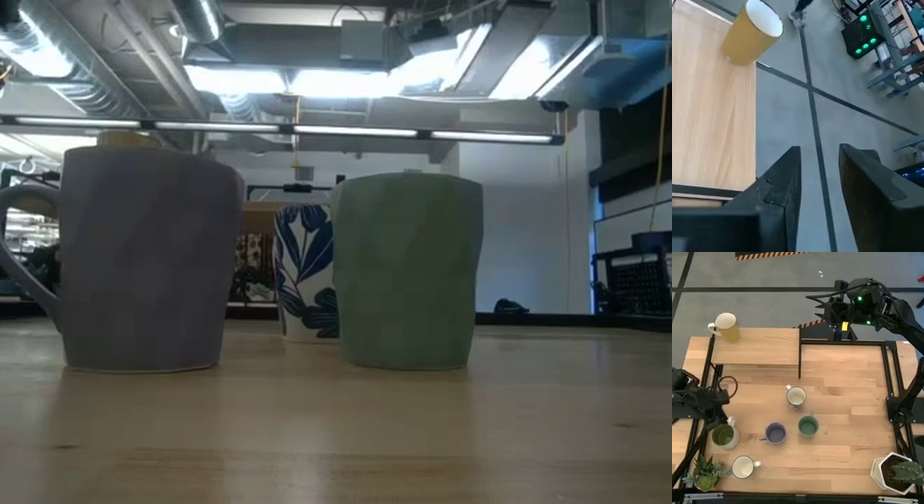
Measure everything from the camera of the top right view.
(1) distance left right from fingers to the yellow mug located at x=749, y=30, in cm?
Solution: left by 9.0 centimeters
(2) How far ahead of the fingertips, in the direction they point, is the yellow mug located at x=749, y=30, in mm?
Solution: 390 millimeters
